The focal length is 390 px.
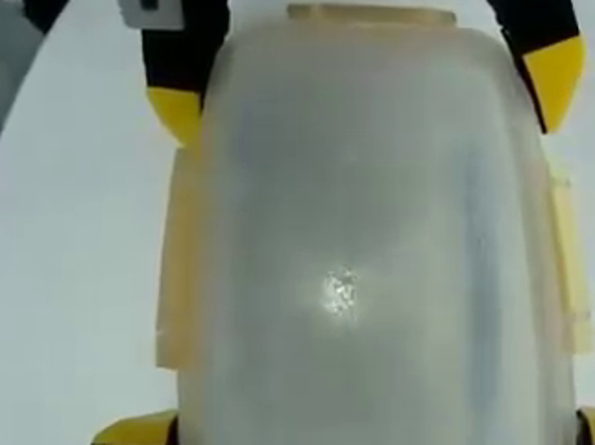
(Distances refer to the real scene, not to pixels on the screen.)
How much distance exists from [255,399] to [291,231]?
0.046 meters

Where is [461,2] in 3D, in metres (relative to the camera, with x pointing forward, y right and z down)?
(0.218, 0.103, -0.151)

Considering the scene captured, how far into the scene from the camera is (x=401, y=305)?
0.097 metres

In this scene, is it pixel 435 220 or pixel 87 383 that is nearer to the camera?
pixel 435 220

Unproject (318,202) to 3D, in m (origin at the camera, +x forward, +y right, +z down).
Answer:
(0.110, 0.006, -0.006)

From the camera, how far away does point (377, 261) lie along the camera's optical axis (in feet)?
0.336

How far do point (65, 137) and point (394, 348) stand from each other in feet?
0.729

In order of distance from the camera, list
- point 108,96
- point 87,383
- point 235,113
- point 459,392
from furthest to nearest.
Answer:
point 108,96, point 87,383, point 235,113, point 459,392

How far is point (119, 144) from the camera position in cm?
20.1

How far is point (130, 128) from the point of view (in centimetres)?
20.4

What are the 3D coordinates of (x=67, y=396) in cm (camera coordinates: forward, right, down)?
(16.1, -12.2, 8.5)

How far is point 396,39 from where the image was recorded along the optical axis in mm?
123

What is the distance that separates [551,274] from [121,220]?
188 millimetres

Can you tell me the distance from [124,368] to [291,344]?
112mm

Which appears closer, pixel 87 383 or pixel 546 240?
pixel 546 240

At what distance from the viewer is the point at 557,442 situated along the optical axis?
0.246ft

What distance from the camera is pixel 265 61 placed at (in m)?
0.123

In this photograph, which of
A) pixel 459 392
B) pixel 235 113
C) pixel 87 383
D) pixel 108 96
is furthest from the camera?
pixel 108 96

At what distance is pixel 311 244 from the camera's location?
10.6 centimetres

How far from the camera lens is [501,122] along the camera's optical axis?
10.9 centimetres

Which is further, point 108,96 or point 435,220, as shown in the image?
point 108,96

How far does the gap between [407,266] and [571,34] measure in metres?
0.083

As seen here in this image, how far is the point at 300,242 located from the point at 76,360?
0.144 metres
